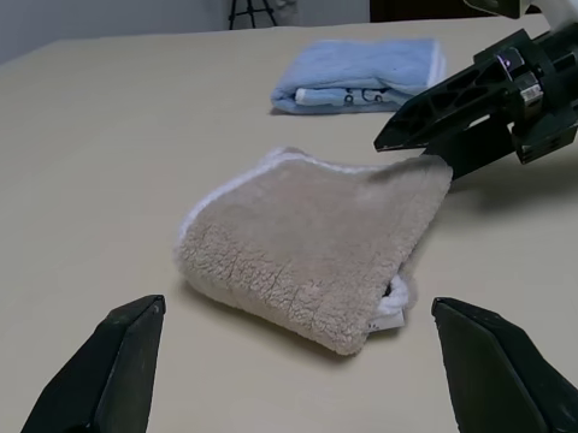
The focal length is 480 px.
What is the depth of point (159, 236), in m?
0.357
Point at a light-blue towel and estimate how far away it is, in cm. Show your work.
Position in the image: (341, 76)
Endpoints: (282, 77), (443, 75)
Size in pixels = sqrt((443 - 282)^2 + (77 - 75)^2) = 161 px
Real size: about 15.6 cm
Distance = focal length * real size / size in pixels = 480 * 15.6 / 161 = 46.5 cm
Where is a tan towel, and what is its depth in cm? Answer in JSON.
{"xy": [304, 243], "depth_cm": 25.6}
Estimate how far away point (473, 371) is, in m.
0.099
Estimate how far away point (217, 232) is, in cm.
26.0
